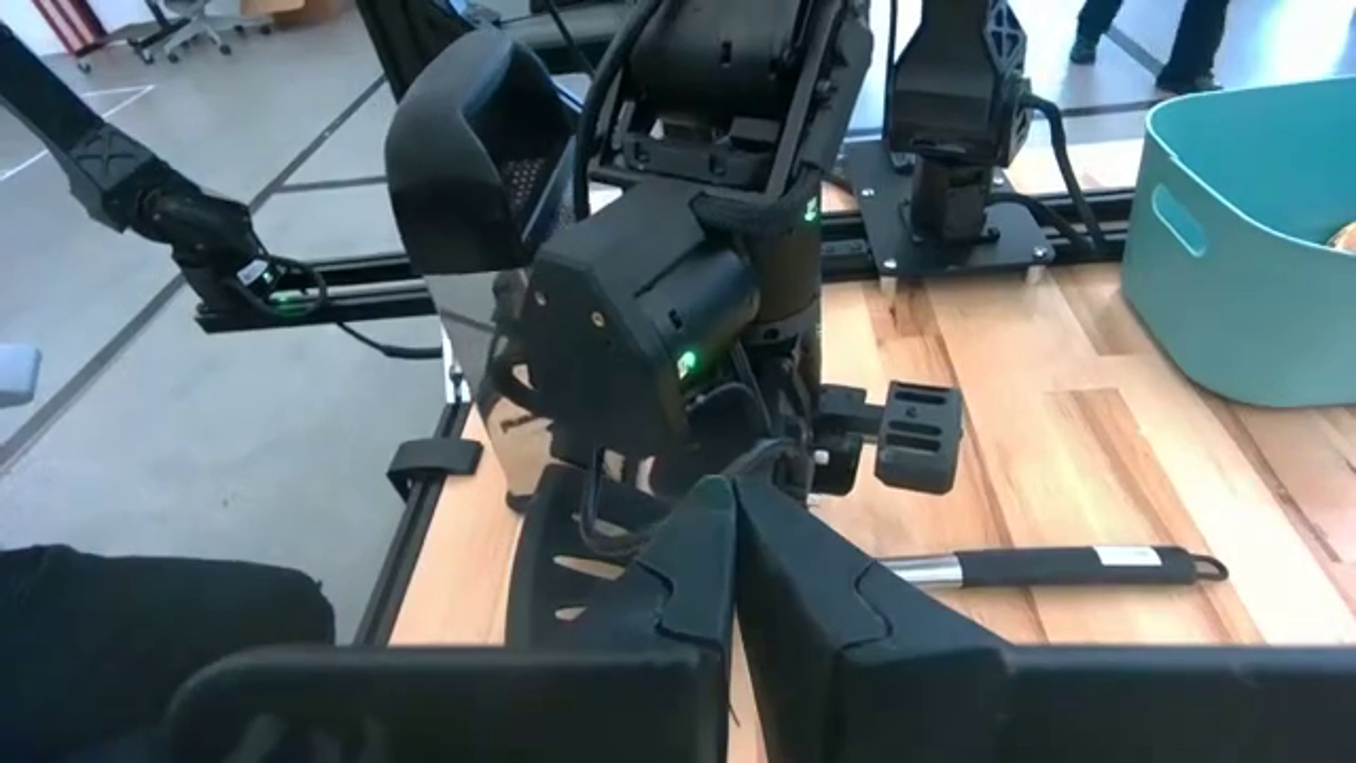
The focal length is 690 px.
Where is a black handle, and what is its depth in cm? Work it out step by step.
Position in the image: (1090, 564)
Edge pixels: (963, 567), (1223, 564)
Span in pixels = √((1223 - 963)² + (567 - 564)²) = 260 px
Real span ≈ 12.7 cm
Depth = focal length × real span / span in pixels = 690 × 12.7 / 260 = 33.7 cm
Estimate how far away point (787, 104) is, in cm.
21.1
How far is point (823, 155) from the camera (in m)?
0.207
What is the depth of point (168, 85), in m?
4.126
